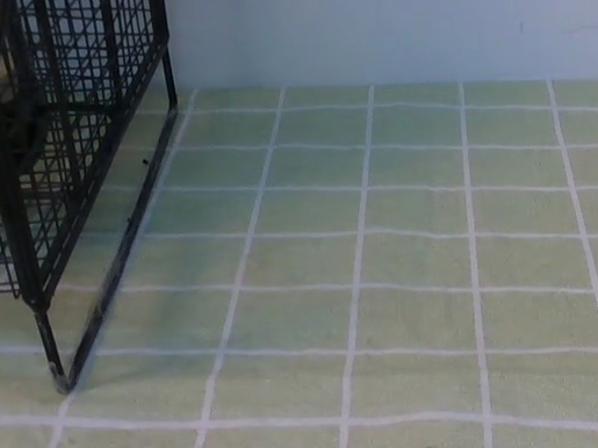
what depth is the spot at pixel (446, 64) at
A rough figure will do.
60 centimetres
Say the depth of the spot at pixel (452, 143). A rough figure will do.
54 centimetres
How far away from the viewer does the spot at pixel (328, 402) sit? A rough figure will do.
38 centimetres
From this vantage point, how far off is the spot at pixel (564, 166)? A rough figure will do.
51 centimetres
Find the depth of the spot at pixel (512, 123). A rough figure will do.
55 centimetres
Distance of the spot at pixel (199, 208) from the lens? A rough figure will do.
50 centimetres
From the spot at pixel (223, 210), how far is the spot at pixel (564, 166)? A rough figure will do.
17 centimetres
